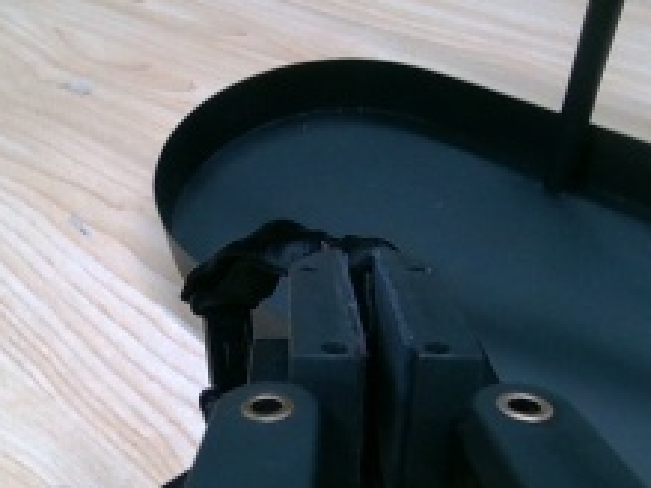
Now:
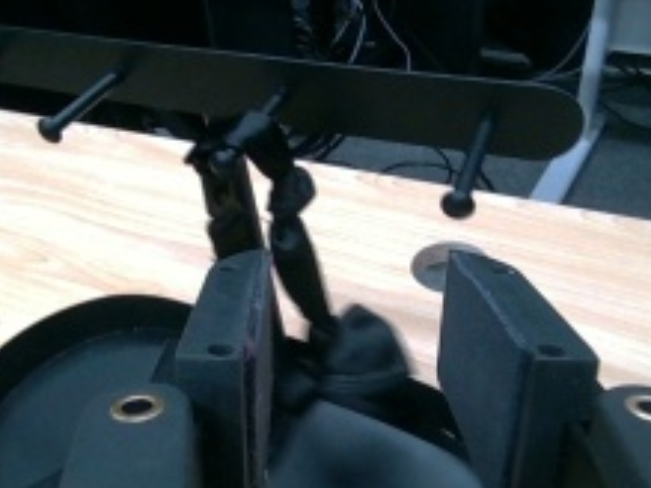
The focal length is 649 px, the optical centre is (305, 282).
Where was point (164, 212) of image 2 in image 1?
[378, 3]
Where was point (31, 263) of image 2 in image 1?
[225, 35]
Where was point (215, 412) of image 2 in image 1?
on the gripper
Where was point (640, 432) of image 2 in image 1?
on the gripper
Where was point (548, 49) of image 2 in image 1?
out of view
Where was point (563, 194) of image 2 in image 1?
out of view
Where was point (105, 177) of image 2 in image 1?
out of view
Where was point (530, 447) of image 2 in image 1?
on the gripper
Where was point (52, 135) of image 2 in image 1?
out of view
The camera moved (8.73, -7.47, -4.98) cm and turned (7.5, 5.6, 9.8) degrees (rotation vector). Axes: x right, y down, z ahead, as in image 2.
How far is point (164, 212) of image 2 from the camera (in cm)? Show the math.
In image 1: (378, 3)
Lens distortion: small
Without the rotation = (378, 3) rotated by (-7.5, -5.6, -9.8) degrees = (274, 97)
Disparity in y = 97 - 212 = -115 px
Pixels from centre = 97 - 282 = -185 px
Depth = (focal length * move down - pixels from centre * move ahead) / disparity = (649 * (-7.47) - (-185) * (-4.98)) / (-115) = (-4848.03 - 921.3) / (-115) = -5769.33 / (-115) = 50.2 cm
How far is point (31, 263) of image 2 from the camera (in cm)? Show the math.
In image 1: (225, 35)
Lens distortion: small
Without the rotation = (225, 35) rotated by (-7.5, -5.6, -9.8) degrees = (131, 146)
Disparity in y = 146 - 263 = -117 px
Pixels from centre = 146 - 282 = -136 px
Depth = (focal length * move down - pixels from centre * move ahead) / disparity = (649 * (-7.47) - (-136) * (-4.98)) / (-117) = (-4848.03 - 677.28) / (-117) = -5525.31 / (-117) = 47.2 cm
